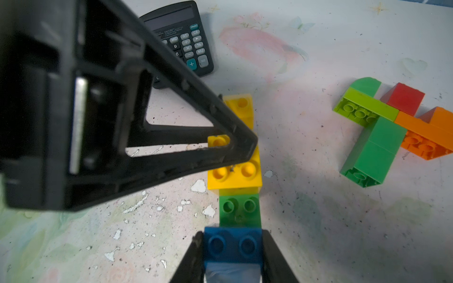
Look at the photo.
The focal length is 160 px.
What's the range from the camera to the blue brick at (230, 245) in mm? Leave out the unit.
81
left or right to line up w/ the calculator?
left
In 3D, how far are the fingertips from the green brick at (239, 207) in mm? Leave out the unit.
18
